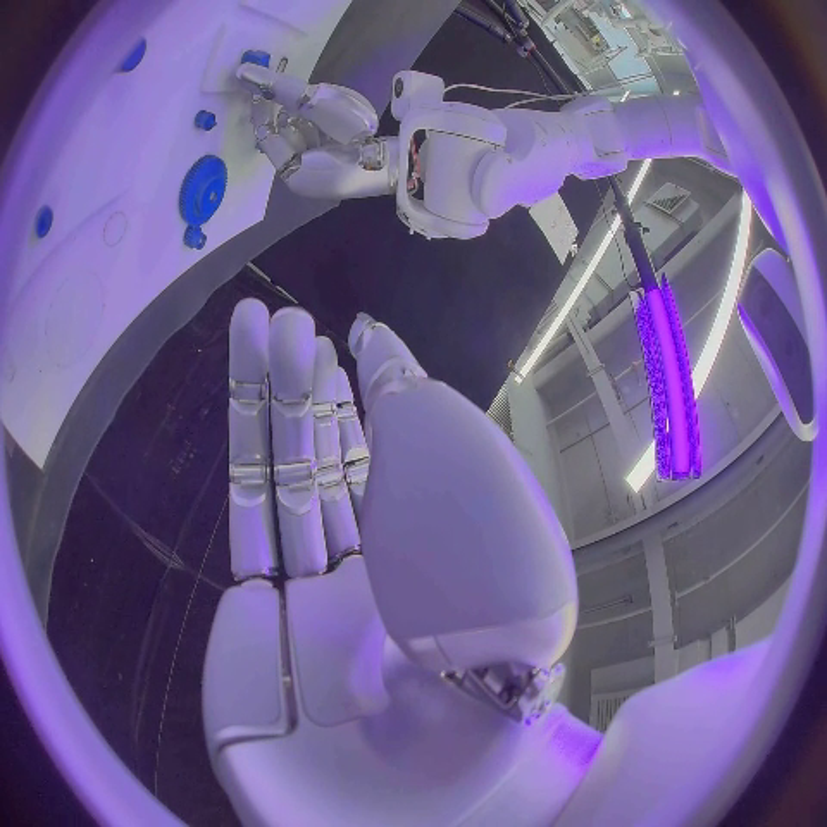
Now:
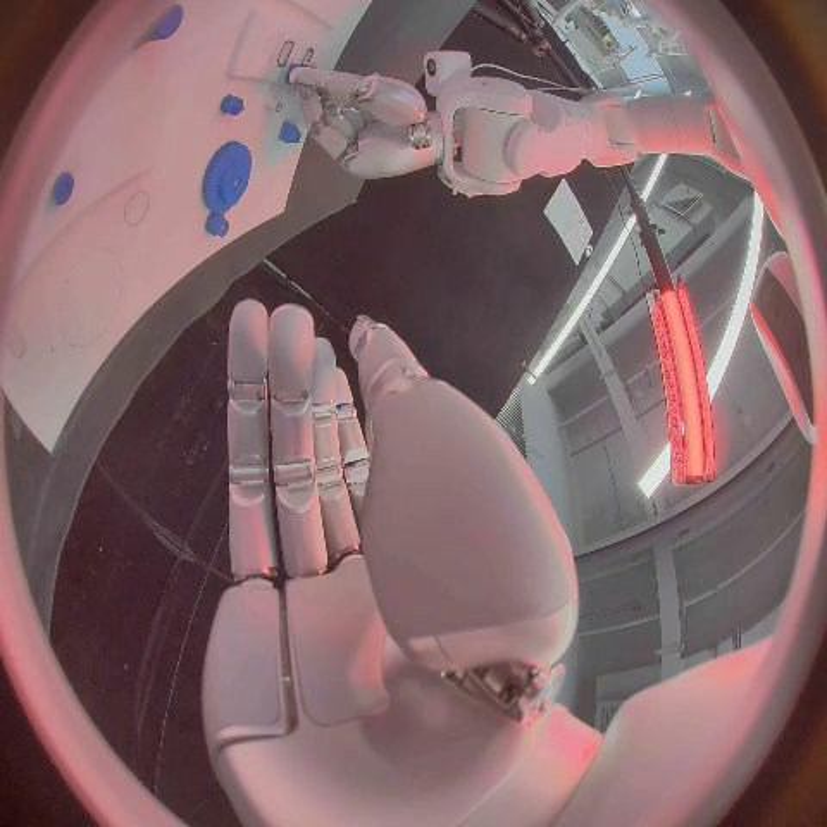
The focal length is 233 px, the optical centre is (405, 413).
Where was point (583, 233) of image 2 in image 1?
[568, 232]
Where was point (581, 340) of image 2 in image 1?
[568, 338]
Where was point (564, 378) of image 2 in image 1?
[551, 375]
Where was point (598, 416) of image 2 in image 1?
[586, 412]
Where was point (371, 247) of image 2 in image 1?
[355, 249]
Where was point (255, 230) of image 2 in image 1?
[235, 239]
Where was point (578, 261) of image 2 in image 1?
[563, 260]
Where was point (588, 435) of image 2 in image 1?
[576, 431]
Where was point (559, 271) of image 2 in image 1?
[544, 270]
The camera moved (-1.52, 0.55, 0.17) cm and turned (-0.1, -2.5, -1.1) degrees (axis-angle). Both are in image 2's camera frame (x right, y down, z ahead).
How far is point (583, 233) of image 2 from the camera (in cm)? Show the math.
In image 1: (568, 232)
Lens distortion: too large to triangulate
Depth ≈ 87.0 cm
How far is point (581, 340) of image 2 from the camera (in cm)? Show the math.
In image 1: (568, 338)
Lens distortion: too large to triangulate
Depth ≈ 238.3 cm
